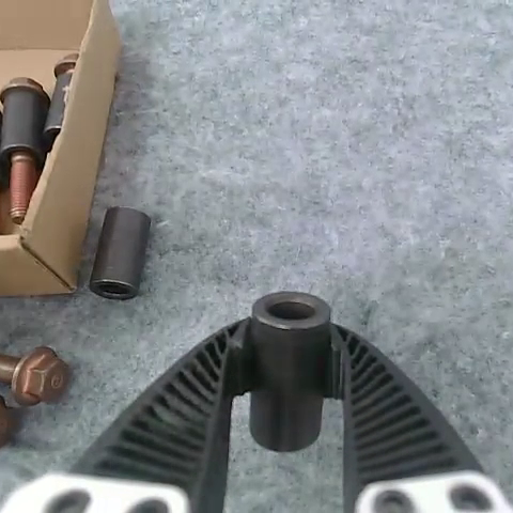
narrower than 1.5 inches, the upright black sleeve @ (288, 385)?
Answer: Yes
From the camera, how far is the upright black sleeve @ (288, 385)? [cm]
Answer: 12.1 centimeters
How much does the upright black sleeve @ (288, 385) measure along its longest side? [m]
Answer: 0.042 meters
